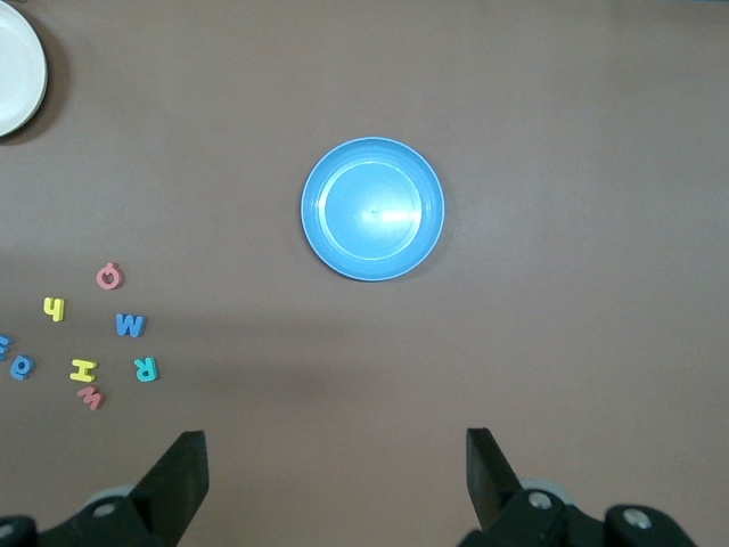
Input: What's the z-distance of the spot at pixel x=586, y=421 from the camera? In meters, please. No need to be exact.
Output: 0.64m
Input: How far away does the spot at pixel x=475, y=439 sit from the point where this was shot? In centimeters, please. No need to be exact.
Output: 14cm
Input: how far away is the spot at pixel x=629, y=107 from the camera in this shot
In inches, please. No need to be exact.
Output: 25in
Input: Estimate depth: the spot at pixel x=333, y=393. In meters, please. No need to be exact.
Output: 0.64m
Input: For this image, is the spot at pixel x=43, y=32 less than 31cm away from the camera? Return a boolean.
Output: False
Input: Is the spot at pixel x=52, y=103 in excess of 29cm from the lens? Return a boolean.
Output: True
